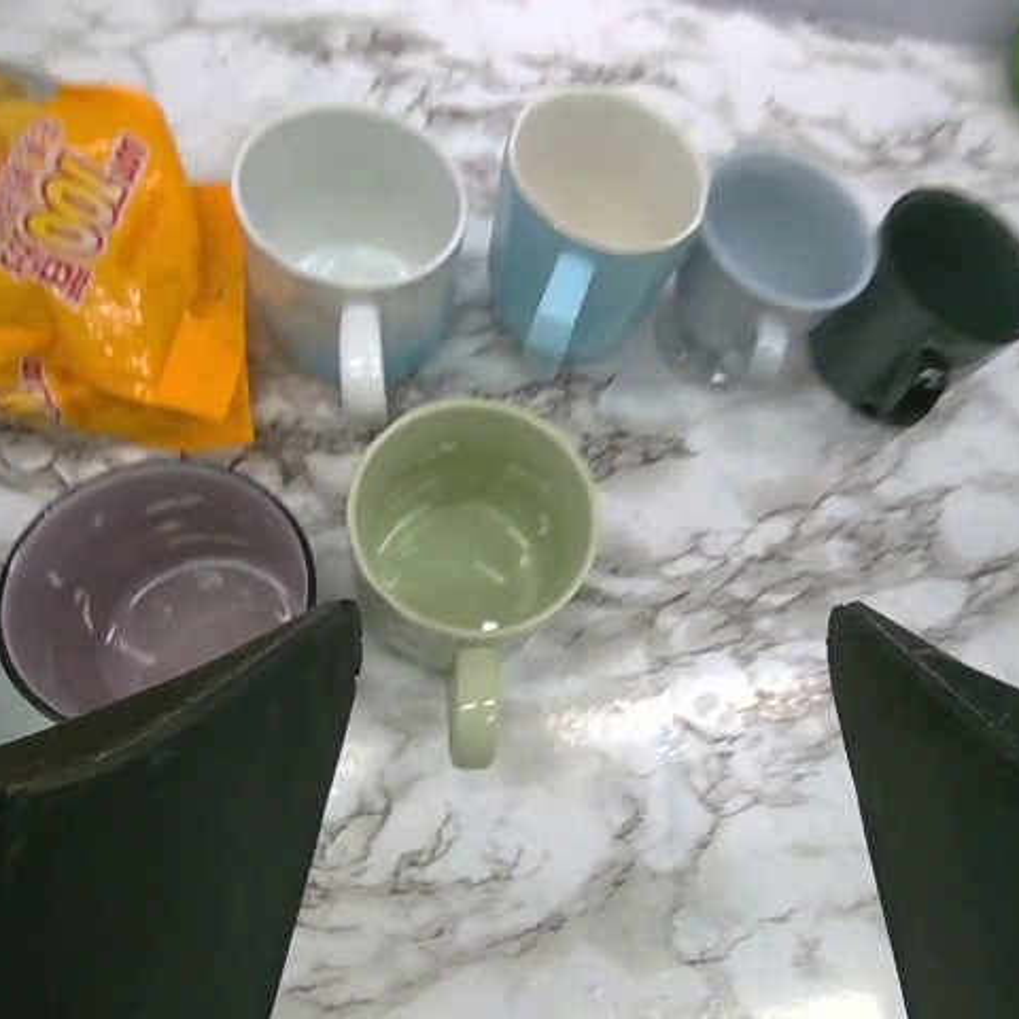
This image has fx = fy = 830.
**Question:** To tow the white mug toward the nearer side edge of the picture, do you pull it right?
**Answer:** No

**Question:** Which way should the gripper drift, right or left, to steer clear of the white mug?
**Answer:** Right

